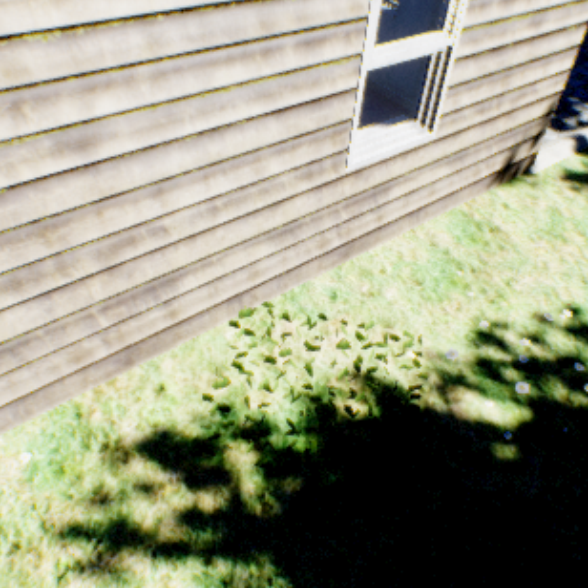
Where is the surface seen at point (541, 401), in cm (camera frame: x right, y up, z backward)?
(180, -78, -434)

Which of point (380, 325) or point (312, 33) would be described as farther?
point (380, 325)

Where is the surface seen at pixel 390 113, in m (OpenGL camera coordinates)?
(1.22, 2.27, -7.54)

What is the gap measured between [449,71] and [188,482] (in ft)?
11.6

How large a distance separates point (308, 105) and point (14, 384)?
2482 millimetres

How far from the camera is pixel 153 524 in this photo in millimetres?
3520

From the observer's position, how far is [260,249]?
14.7 feet

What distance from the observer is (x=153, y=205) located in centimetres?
360

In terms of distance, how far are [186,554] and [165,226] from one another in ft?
6.17

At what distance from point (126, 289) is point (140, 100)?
3.98ft

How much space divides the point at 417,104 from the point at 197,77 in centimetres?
484

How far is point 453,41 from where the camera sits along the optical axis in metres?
4.51

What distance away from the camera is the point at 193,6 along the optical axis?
304 centimetres

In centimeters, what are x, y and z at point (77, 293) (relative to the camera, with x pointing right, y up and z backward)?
(-125, 1, -362)

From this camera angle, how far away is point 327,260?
16.9 feet

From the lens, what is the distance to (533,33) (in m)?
5.19

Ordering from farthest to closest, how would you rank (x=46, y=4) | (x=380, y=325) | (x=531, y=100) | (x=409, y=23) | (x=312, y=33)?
(x=409, y=23)
(x=531, y=100)
(x=380, y=325)
(x=312, y=33)
(x=46, y=4)

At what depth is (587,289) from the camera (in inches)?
209

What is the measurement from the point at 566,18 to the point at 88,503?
18.1 feet

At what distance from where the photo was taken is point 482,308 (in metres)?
5.03

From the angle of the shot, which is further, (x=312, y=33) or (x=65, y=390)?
(x=65, y=390)

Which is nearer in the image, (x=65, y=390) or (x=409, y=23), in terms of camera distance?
(x=65, y=390)

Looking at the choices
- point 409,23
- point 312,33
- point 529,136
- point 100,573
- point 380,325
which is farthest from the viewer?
point 409,23
